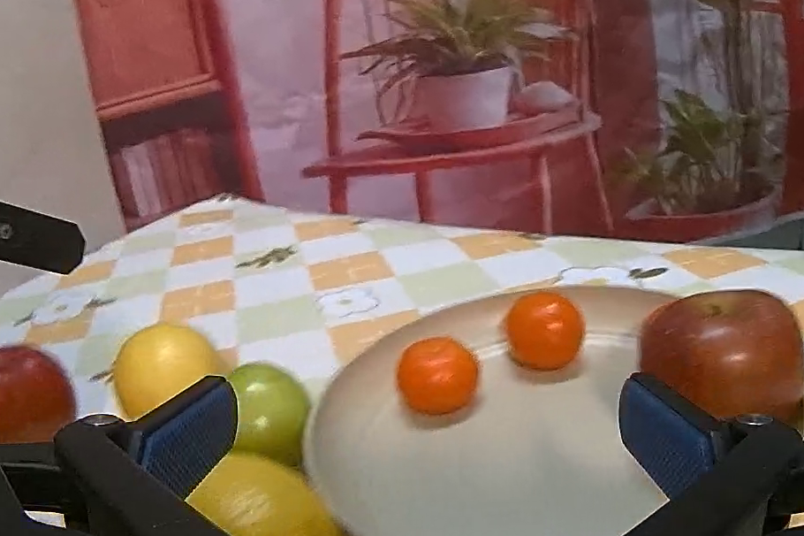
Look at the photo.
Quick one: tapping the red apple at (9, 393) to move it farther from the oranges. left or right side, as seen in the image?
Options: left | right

right

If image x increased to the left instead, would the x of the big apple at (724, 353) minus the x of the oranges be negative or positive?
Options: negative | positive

negative

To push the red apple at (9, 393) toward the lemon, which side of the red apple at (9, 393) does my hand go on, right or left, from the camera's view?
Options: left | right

left

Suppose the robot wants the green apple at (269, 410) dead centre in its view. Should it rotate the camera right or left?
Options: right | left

left

